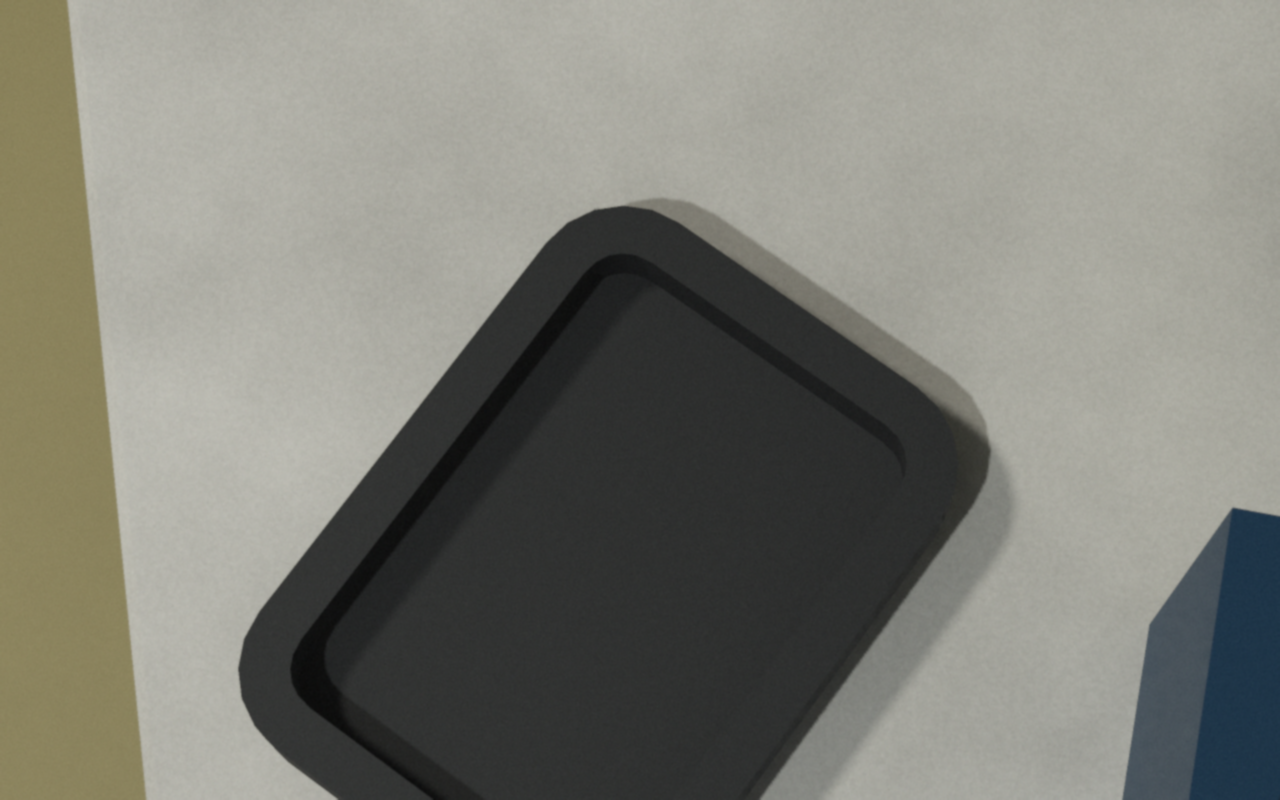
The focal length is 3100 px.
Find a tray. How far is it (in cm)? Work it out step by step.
Pixel: (604, 541)
Edges: (401, 429), (801, 719)
Apparent span = sqrt((801 - 401)^2 + (719 - 429)^2) = 494 px
Actual span: about 7.2 cm
Distance from the camera = focal length * actual span / apparent span = 3100 * 7.2 / 494 = 45.2 cm
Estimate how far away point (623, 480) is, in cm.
46.2
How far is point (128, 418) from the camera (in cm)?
47.0
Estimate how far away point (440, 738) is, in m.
0.453
